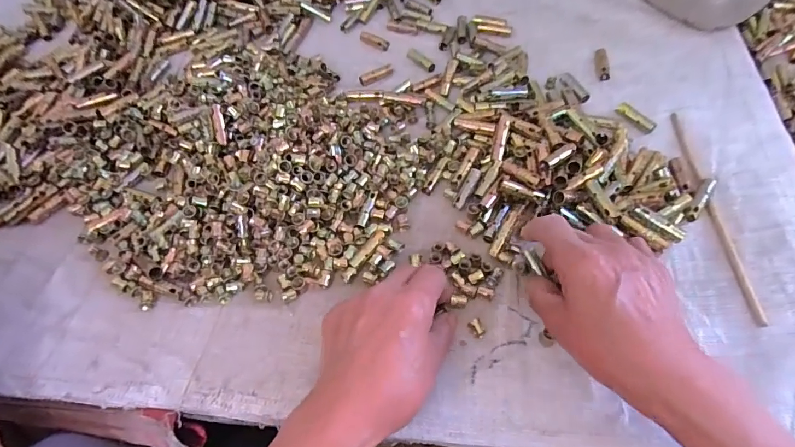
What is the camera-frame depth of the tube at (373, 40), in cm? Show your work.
Opposite edges: (359, 35), (389, 47)
Real size across the line of sight ≈ 3.9 cm
Size in pixels = √((389 − 359)² + (47 − 35)²) = 32 px
Focal length ≈ 420 px
Distance = focal length × real size ÷ size in pixels = 420 × 3.9 ÷ 32 = 51.2 cm
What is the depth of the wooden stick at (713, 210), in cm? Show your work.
Opposite edges: (670, 115), (764, 326)
Real size across the line of sight ≈ 19.4 cm
Size in pixels = √((764 − 670)² + (326 − 115)²) = 231 px
Distance = focal length × real size ÷ size in pixels = 420 × 19.4 ÷ 231 = 35.3 cm
